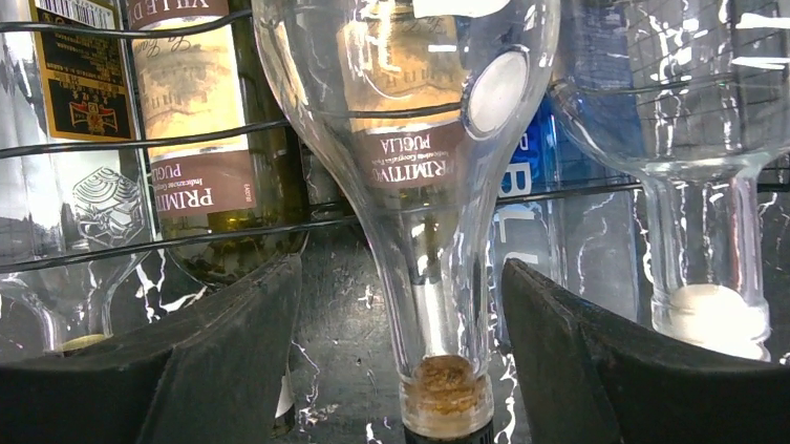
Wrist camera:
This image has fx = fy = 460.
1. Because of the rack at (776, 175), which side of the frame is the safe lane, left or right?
left
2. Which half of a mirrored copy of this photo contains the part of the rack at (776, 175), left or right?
left
